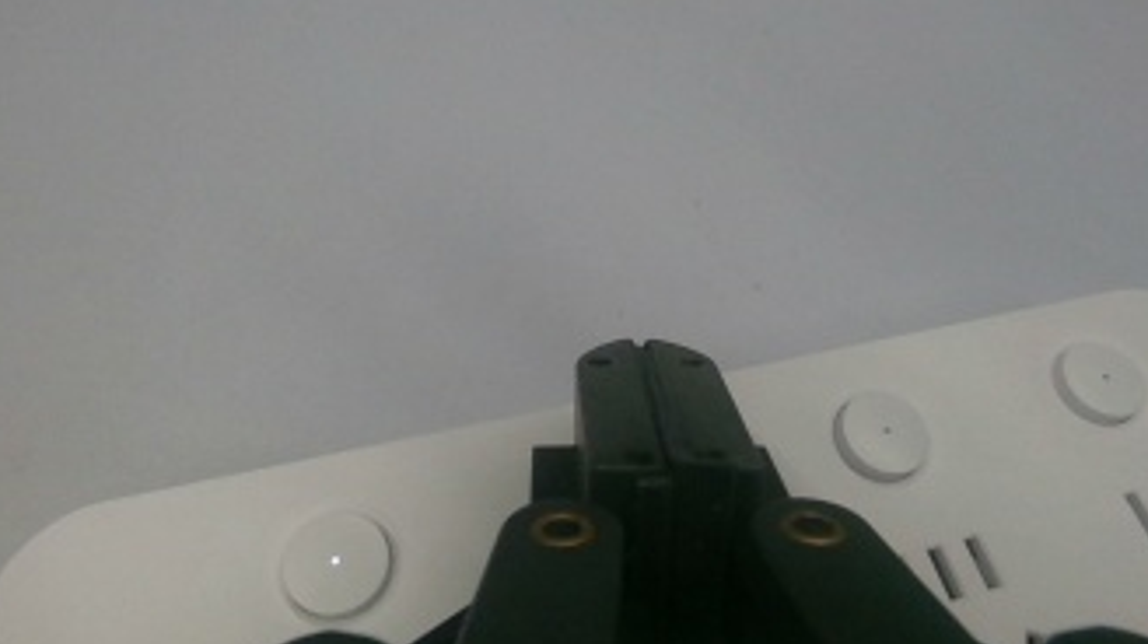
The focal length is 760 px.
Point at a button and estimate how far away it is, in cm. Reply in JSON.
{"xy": [337, 561], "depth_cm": 10.3}
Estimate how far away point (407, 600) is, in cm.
10.2
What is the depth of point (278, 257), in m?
0.164
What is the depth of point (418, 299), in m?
0.162
